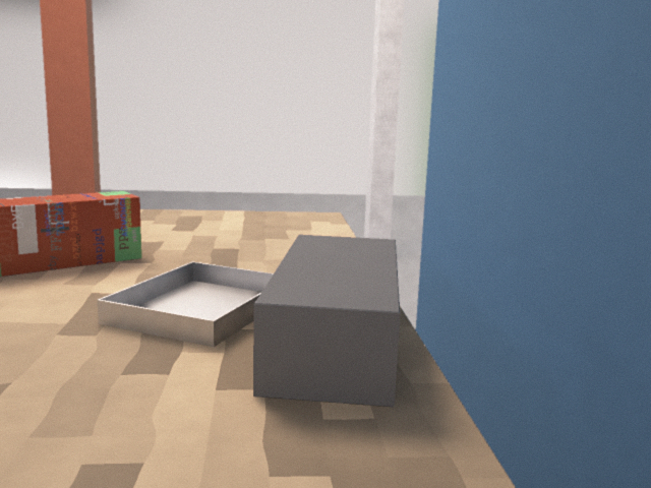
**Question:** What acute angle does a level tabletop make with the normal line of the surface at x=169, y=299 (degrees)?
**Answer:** ~90 deg.

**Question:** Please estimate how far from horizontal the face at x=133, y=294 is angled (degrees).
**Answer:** ~90 deg.

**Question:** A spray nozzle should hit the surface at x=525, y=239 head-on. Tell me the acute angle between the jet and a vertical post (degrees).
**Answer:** ~90 deg.

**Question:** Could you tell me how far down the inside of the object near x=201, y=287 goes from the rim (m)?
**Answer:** ~0.020 metres.

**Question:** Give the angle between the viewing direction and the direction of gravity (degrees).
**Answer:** ~77 deg.

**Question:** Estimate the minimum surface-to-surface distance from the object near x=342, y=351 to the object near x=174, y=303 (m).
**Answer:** ~0.008 metres.

